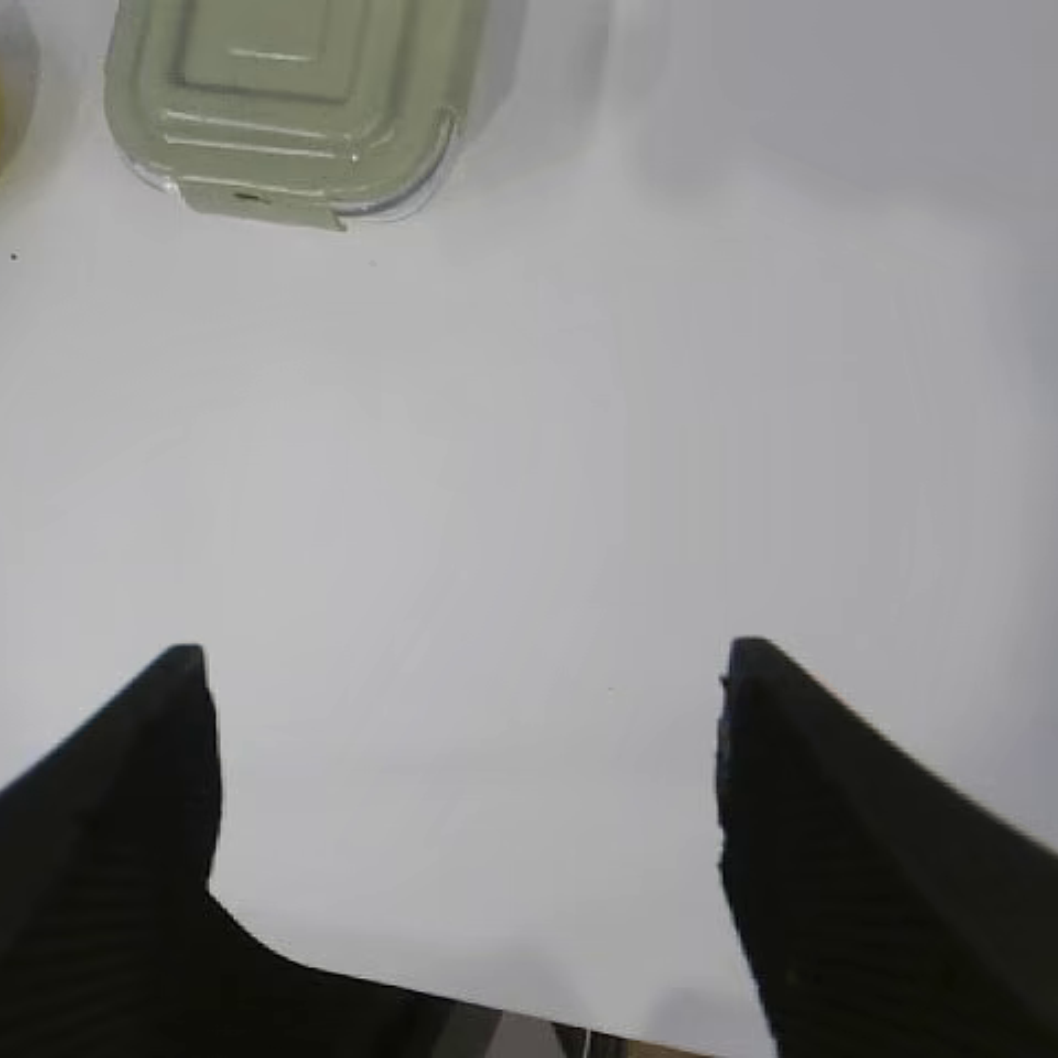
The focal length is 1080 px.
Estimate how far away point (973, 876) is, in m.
0.07
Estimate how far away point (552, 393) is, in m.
0.33
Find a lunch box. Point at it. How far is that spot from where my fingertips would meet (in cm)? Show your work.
Where the fingertips would meet: pixel (462, 716), depth ≈ 12.1 cm
Lunch box: pixel (294, 100), depth ≈ 29.7 cm
Forward = object depth - fingertip depth = 29.7 - 12.1 = 17.6 cm
Right of the fingertips ≈ -4.7 cm
Down from the fingertips ≈ -13.2 cm
Straight-line distance = √(forward² + right² + down²) = √(17.6² + (-4.7)² + (-13.2)²) = 22.5 cm
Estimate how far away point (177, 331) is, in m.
0.36
